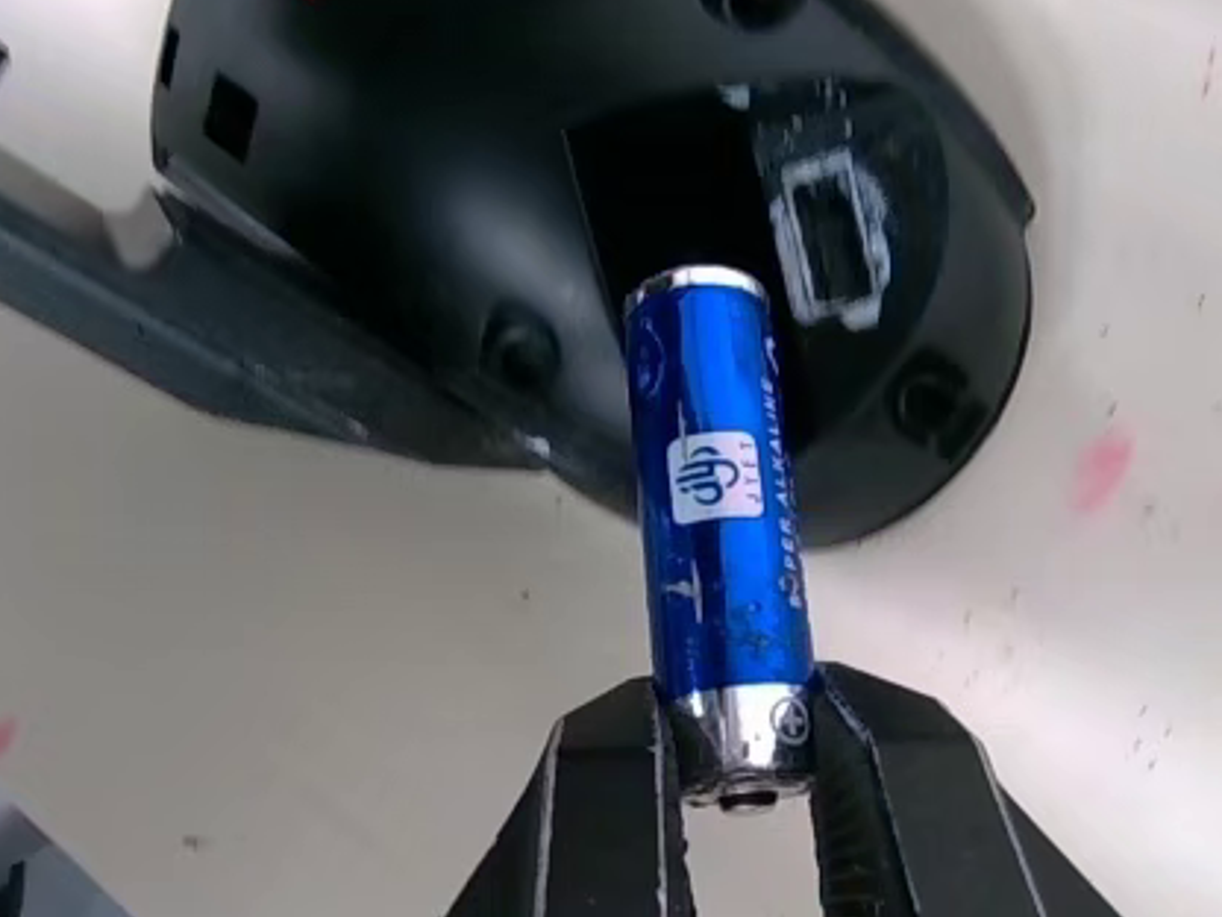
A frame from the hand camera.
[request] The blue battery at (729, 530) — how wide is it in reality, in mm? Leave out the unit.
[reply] 13
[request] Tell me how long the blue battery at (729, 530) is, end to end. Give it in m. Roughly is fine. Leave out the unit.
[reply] 0.05
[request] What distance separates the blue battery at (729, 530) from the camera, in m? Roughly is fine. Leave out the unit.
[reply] 0.10
